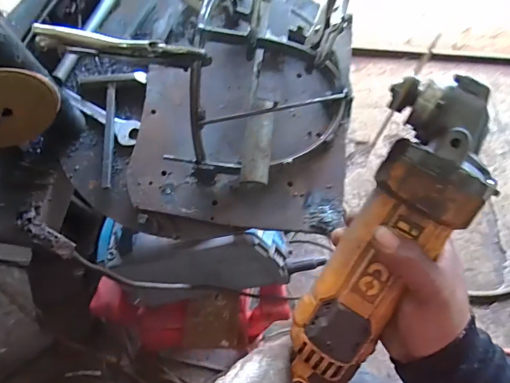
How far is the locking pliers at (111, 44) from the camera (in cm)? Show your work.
Edges: (34, 34), (211, 60)
Physical size across the line of sight: about 19.0 cm
Apparent size = sqrt((211 - 34)^2 + (60 - 34)^2) = 179 px
Focal length: about 390 px
Depth = focal length * physical size / apparent size = 390 * 19.0 / 179 = 41.4 cm
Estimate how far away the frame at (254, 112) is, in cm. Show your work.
Edges: (189, 95), (348, 95)
Physical size across the line of sight: about 19.2 cm
Apparent size = 348 - 189 = 159 px
Depth = focal length * physical size / apparent size = 390 * 19.2 / 159 = 47.1 cm
